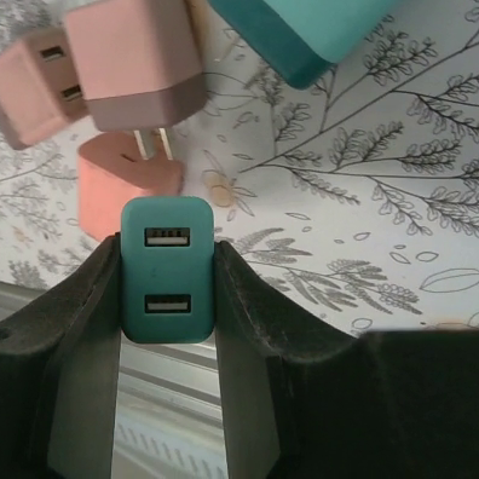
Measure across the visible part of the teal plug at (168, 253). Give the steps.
True size: about 4.0 cm
Opposite edges: (168, 196), (168, 342)
Size in the image = 342 - 196 = 146 px
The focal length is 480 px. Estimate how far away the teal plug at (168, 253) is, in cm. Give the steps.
Depth = focal length * true size / size in the image = 480 * 4.0 / 146 = 13.2 cm
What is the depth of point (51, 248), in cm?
29.8
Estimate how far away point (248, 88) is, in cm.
16.8
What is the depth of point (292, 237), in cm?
18.7
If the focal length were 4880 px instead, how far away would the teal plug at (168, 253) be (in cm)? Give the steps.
Depth = focal length * true size / size in the image = 4880 * 4.0 / 146 = 133.7 cm
